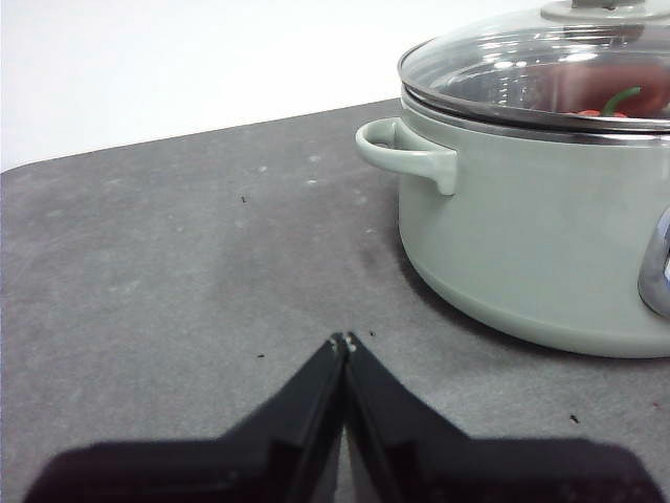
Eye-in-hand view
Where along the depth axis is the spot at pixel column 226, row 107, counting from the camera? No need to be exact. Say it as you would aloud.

seven hundred thirty-seven millimetres

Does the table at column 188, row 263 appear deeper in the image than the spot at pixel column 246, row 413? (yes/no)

yes

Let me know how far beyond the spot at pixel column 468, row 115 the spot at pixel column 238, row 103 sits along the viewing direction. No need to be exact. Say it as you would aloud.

five hundred seven millimetres

